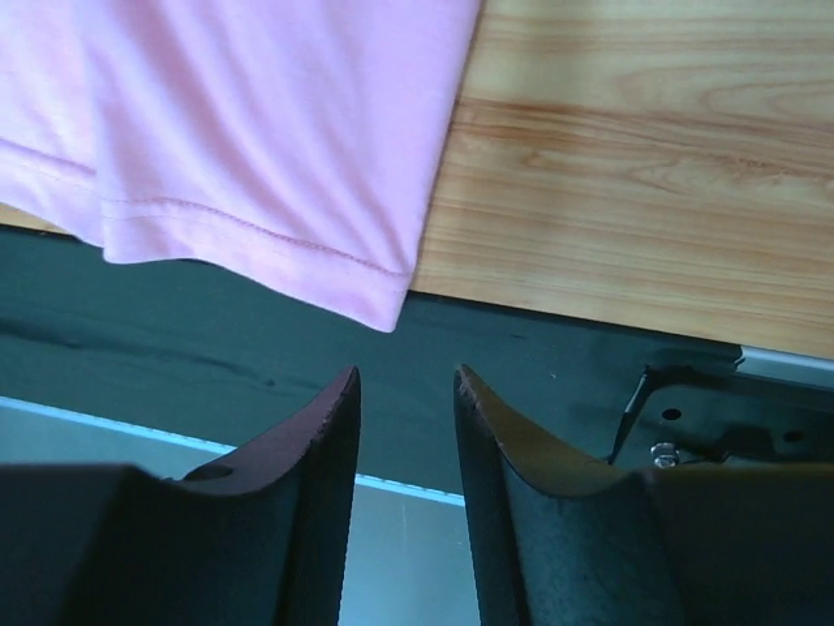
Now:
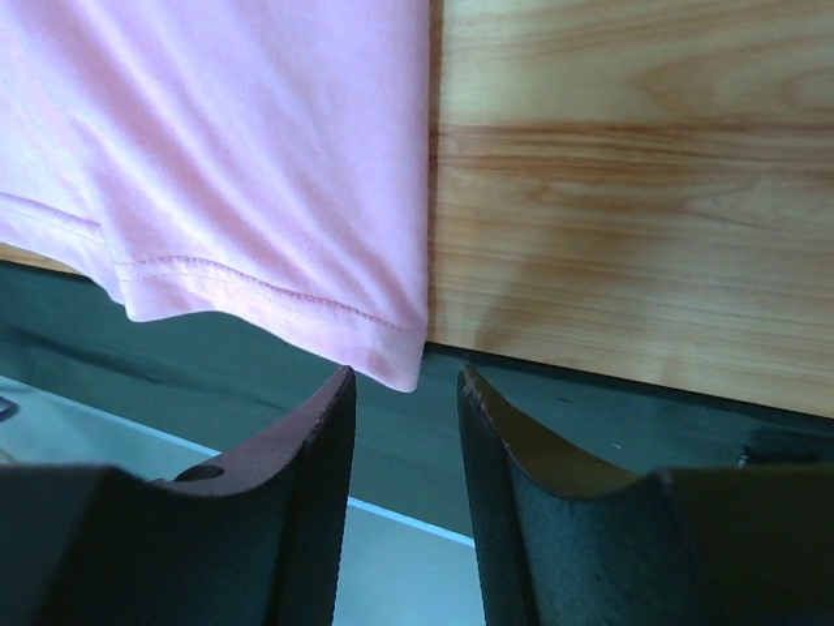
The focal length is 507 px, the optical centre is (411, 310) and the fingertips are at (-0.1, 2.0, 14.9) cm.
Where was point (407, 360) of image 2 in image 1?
[392, 302]
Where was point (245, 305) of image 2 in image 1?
[231, 252]
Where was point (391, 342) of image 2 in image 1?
[381, 285]
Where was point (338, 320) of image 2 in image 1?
[331, 265]
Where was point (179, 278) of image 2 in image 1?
[167, 221]
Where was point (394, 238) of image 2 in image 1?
[402, 190]
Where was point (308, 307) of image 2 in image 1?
[302, 252]
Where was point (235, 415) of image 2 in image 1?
[171, 379]
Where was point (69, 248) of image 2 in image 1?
[20, 187]
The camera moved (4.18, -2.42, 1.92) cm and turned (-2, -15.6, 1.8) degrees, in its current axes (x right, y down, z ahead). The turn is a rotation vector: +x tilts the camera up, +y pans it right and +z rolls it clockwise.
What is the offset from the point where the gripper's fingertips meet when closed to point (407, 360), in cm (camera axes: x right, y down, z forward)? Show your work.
Same point in image 1: (392, 302)
Lens distortion: small
Without the rotation = (392, 302) rotated by (2, 15.6, -1.8) degrees = (532, 282)
Parallax in x = 532 − 407 = 125 px
Pixels from centre = 532 − 411 = 121 px
Depth = (focal length × move right − pixels from centre × move ahead) / parallax = (507 × 4.18 − 121 × 1.92) / 125 = (2119.26 − 232.32) / 125 = 1886.94 / 125 = 15.1 cm
Right of the camera = (x − centre x) × depth / focal length = (407 − 411) × 15.1 / 507 = -0.1 cm
Down from the camera = (y − centre y) × depth / focal length = (360 − 310) × 15.1 / 507 = 1.5 cm
From the fingertips = (right, down, depth) − fingertips = (-0.1, 1.5, 15.1) − (-0.1, 2.0, 14.9) = (0.0, -0.5, 0.2) cm
Between the fingers? maybe
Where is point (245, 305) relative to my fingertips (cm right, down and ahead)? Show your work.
Same point in image 1: (231, 252)
Lens distortion: small
Without the rotation = (231, 252) rotated by (2, 15.6, -1.8) degrees = (374, 241)
Parallax in x = 374 − 245 = 129 px
Pixels from centre = 374 − 411 = -37 px
Depth = (focal length × move right − pixels from centre × move ahead) / parallax = (507 × 4.18 − (-37) × 1.92) / 129 = (2119.26 − (-71.04)) / 129 = 2190.3 / 129 = 17.0 cm
Right of the camera = (x − centre x) × depth / focal length = (245 − 411) × 17.0 / 507 = -5.6 cm
Down from the camera = (y − centre y) × depth / focal length = (305 − 310) × 17.0 / 507 = -0.2 cm
From the fingertips = (right, down, depth) − fingertips = (-5.6, -0.2, 17.0) − (-0.1, 2.0, 14.9) = (-5.5, -2.2, 2.1) cm
Between the fingers? no
